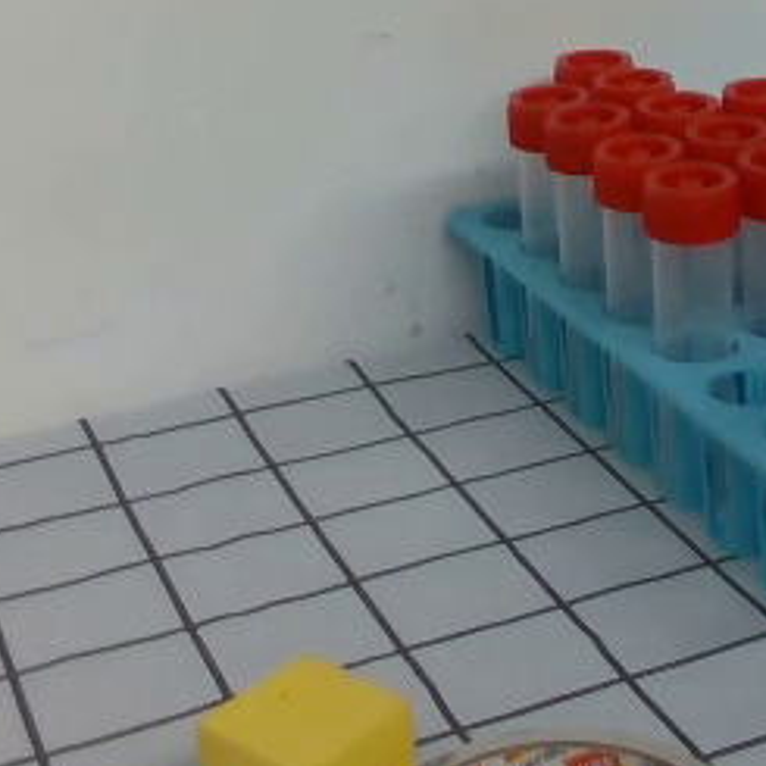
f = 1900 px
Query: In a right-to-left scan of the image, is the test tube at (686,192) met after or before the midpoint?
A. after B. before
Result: B
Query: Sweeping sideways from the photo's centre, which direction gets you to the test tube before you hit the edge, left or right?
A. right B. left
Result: A
